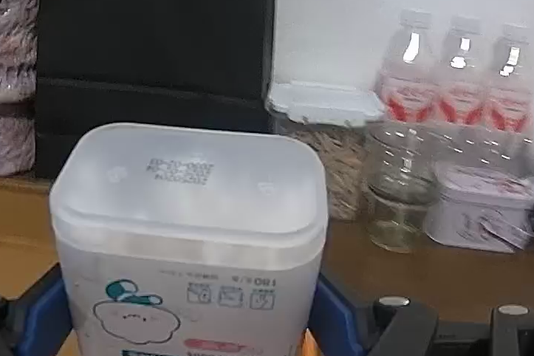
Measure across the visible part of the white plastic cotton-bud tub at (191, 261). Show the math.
Actual span ≈ 5.1 cm
Edges: (60, 265), (314, 286)
Span in the image = √((314 - 60)² + (286 - 265)²) = 255 px
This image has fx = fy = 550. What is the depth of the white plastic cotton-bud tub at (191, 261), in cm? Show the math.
Depth = focal length × actual span / span in the image = 550 × 5.1 / 255 = 11.0 cm
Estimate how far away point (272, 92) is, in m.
0.59
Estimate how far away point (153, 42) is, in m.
0.56
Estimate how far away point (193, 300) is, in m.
0.10
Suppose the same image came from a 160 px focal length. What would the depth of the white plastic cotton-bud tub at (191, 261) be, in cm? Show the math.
Depth = focal length × actual span / span in the image = 160 × 5.1 / 255 = 3.2 cm
